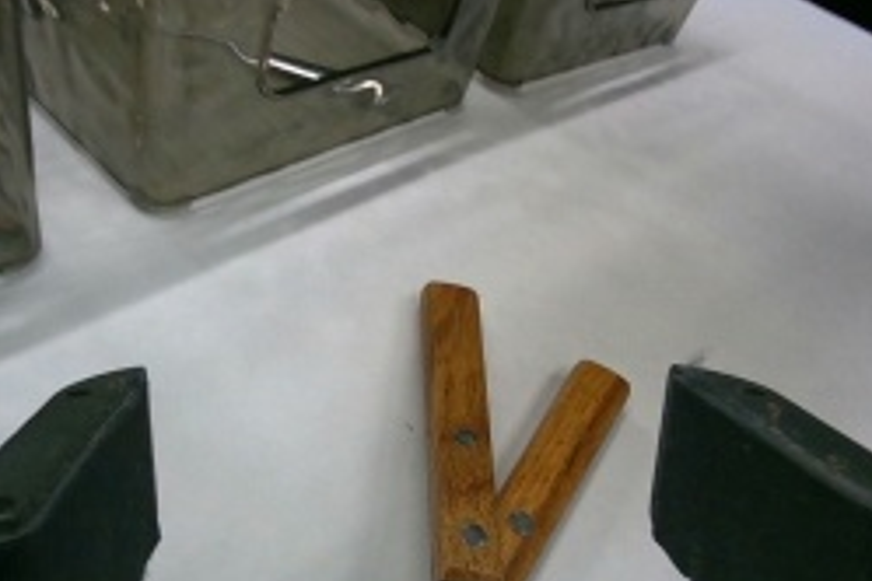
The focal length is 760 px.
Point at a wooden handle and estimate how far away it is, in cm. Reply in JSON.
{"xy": [464, 481], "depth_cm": 16.0}
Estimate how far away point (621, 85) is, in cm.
34.4
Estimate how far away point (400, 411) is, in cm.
19.2
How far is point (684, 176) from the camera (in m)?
0.302
